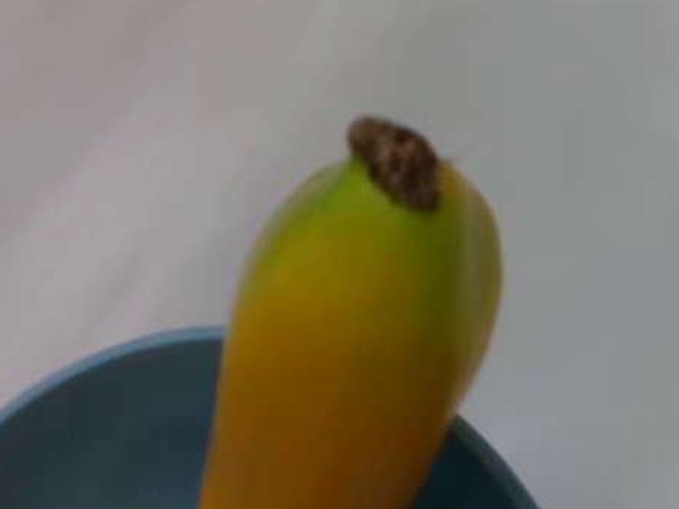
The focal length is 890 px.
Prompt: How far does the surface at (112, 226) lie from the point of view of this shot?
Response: roughly 38.5 cm

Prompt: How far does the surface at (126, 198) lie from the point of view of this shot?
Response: roughly 39.1 cm

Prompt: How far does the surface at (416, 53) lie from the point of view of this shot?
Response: roughly 38.8 cm

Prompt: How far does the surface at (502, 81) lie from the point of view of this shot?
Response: roughly 37.1 cm

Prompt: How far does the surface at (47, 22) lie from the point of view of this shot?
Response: roughly 45.5 cm

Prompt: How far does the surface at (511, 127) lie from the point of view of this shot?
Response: roughly 36.0 cm

